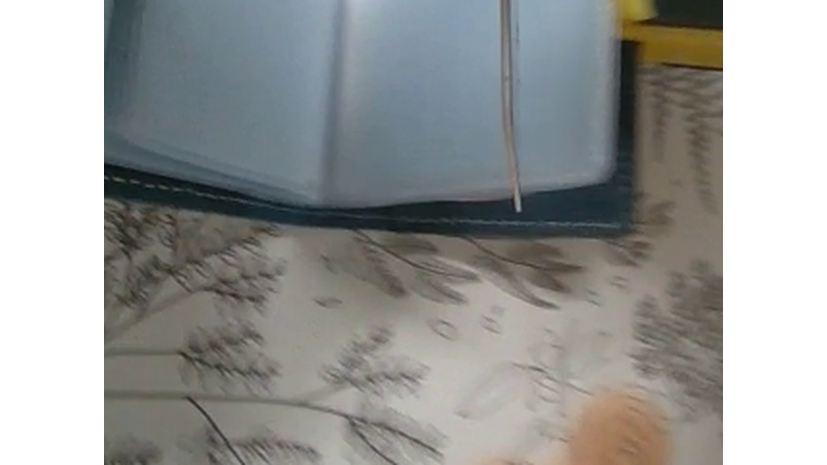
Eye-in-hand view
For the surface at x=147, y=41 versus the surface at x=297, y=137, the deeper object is the surface at x=297, y=137.
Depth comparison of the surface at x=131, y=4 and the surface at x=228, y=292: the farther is the surface at x=228, y=292.
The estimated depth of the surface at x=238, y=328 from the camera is 6.2 inches.
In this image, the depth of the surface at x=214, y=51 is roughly 5.5 inches.
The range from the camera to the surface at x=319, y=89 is 6.1 inches.
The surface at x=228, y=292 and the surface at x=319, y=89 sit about 1.7 inches from each other.
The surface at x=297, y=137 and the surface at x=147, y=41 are 1.3 inches apart.
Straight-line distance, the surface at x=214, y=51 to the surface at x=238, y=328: 2.1 inches.
